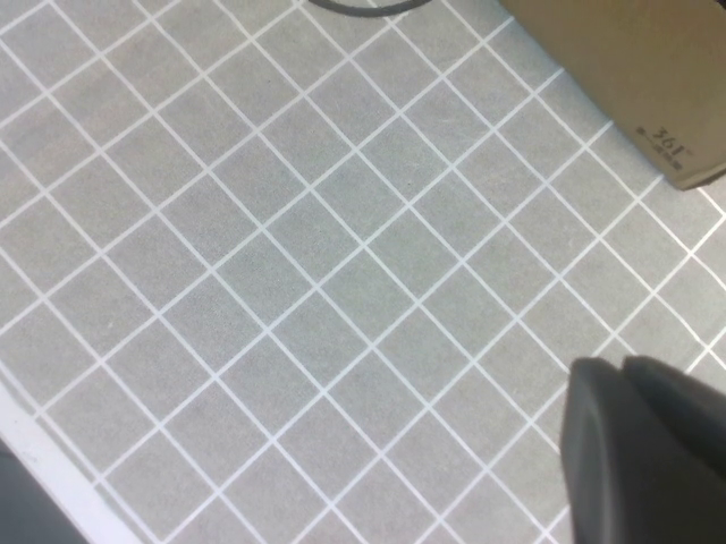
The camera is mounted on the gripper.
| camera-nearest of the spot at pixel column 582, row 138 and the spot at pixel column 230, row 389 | The spot at pixel column 230, row 389 |
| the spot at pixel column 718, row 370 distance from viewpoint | 428 millimeters |
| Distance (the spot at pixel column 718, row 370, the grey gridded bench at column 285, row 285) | 274 millimeters |
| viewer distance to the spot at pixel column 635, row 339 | 425 millimeters |
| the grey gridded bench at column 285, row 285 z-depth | 402 millimeters |
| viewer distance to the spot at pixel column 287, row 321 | 397 millimeters |
